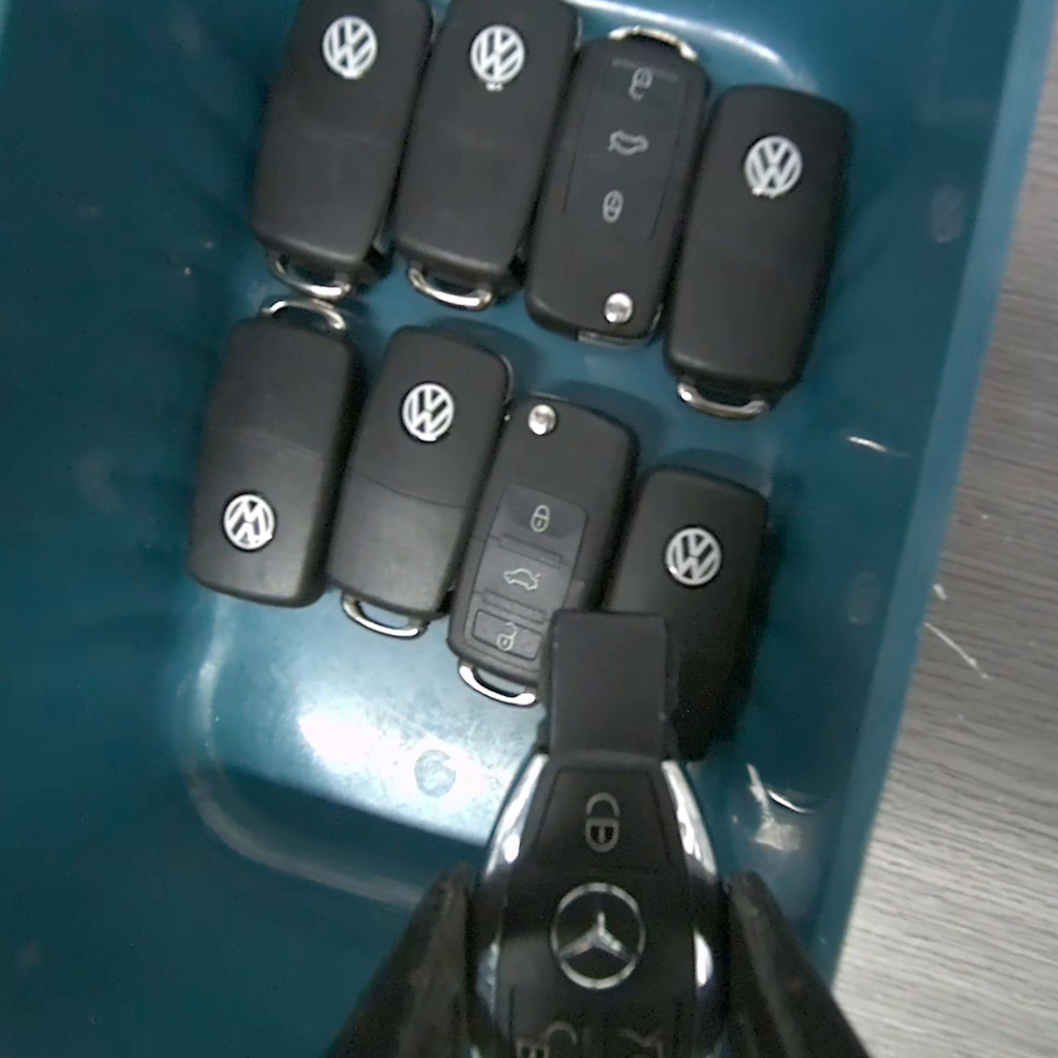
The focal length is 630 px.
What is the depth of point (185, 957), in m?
0.135
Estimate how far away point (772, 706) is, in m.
0.134
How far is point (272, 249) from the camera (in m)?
0.147
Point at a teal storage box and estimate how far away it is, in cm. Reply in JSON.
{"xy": [165, 794], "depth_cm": 15.8}
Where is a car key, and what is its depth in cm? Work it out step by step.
Pixel: (501, 54)
Edges: (412, 125), (544, 157)
Size in the image = sqrt((544 - 412)^2 + (157 - 125)^2) = 136 px
Physical size ≈ 3.1 cm
Distance = focal length * physical size / size in the image = 630 * 3.1 / 136 = 14.4 cm
